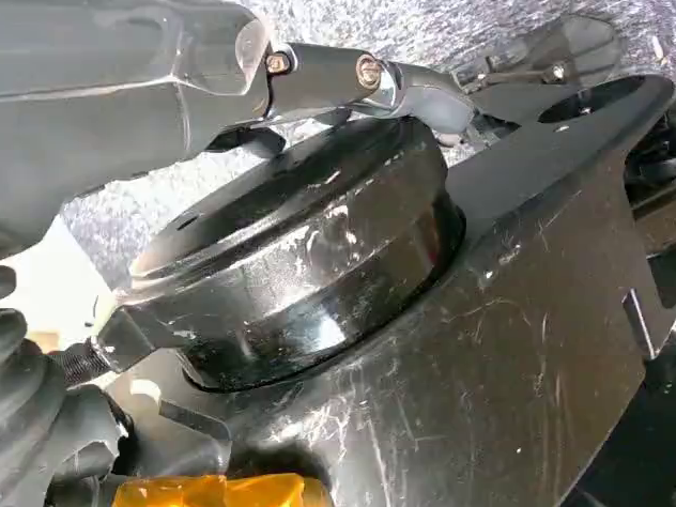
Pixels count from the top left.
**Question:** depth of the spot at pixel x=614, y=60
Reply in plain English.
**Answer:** Along the camera's viewing axis, the spot at pixel x=614, y=60 is 846 mm out.

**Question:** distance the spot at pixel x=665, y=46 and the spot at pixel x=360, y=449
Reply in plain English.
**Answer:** A straight line from the spot at pixel x=665, y=46 to the spot at pixel x=360, y=449 would be 993 mm long.

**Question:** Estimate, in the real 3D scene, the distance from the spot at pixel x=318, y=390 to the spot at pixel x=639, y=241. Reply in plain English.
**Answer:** Measured point to point, the spot at pixel x=318, y=390 and the spot at pixel x=639, y=241 are 202 mm apart.

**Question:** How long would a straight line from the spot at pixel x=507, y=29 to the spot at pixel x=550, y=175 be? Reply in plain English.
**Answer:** Measured point to point, the spot at pixel x=507, y=29 and the spot at pixel x=550, y=175 are 816 mm apart.

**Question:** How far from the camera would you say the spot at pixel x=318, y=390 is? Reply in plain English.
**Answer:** The spot at pixel x=318, y=390 lies at roughly 152 mm from the camera.

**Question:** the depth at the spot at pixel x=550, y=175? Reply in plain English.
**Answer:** By my estimate, the spot at pixel x=550, y=175 is 217 mm from the camera.

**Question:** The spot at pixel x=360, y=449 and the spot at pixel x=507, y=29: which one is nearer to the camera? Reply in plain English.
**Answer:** For the spot at pixel x=360, y=449 versus the spot at pixel x=507, y=29, closer to the camera is the spot at pixel x=360, y=449.

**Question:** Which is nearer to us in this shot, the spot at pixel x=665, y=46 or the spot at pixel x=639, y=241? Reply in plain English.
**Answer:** Between the spot at pixel x=665, y=46 and the spot at pixel x=639, y=241, the lens is nearest to the spot at pixel x=639, y=241.

